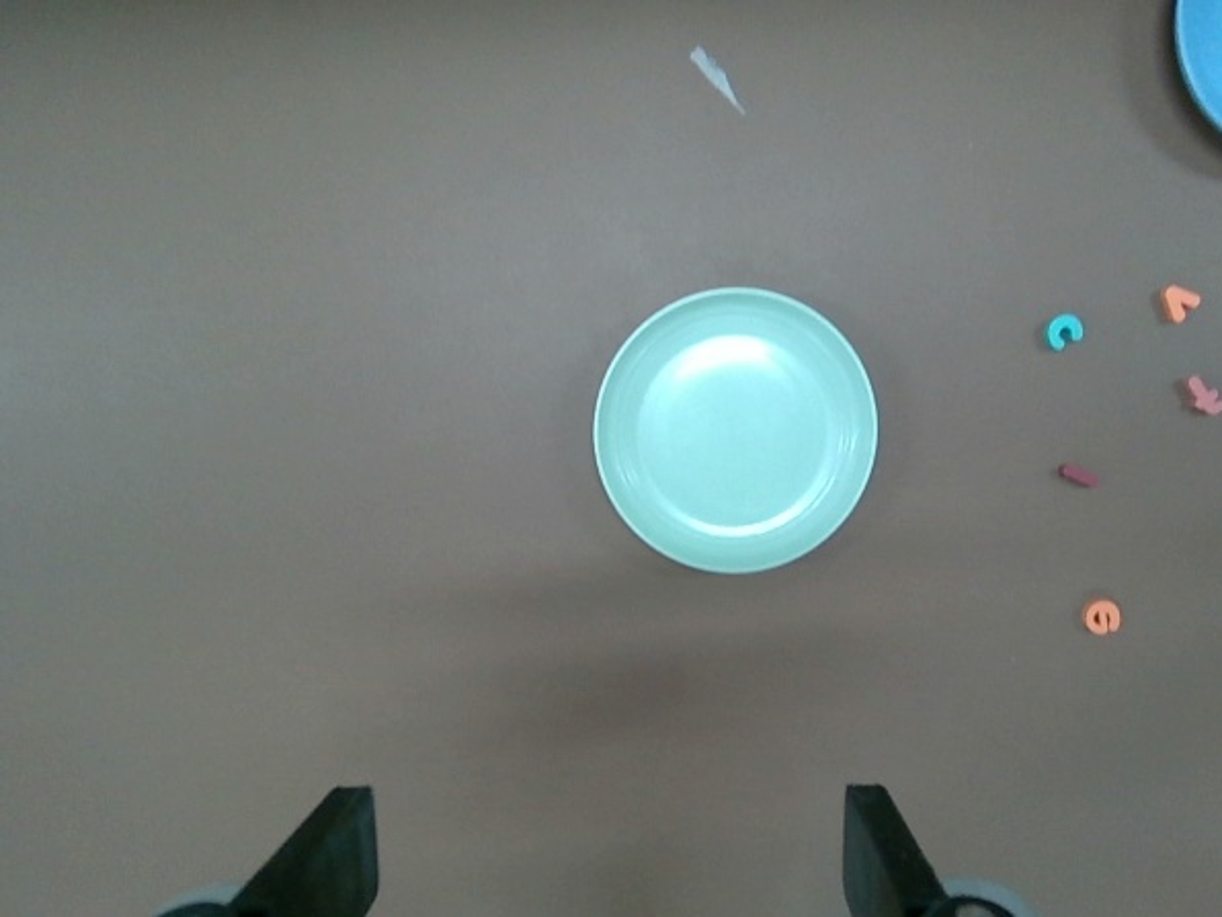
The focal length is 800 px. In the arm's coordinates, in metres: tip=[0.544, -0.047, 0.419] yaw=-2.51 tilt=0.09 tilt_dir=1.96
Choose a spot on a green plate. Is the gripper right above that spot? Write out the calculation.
Green plate: pixel (735, 427)
Going straight down, the gripper lands at: (660, 485)
Gap right in the image: about 0.054 m
Gap up in the image: about 0.040 m
Image right, in the arm's axes = (cos(yaw), sin(yaw)) = (cos(-2.51), sin(-2.51)) = (-0.807, -0.590)
Image up, in the arm's axes = (-sin(yaw), cos(yaw)) = (0.590, -0.807)
Move = gap right * image right + gap up * image up = 0.054 * (-0.807, -0.590) + 0.040 * (0.590, -0.807) = (-0.020, -0.064) m
Target = tip + move = (0.544, -0.047) + (-0.020, -0.064) = (0.524, -0.111) m
Distance to move = sqrt((-0.020)^2 + (-0.064)^2) = 0.067 m
Lined up (within 0.02 m)? 0.067 >= 0.02, so no
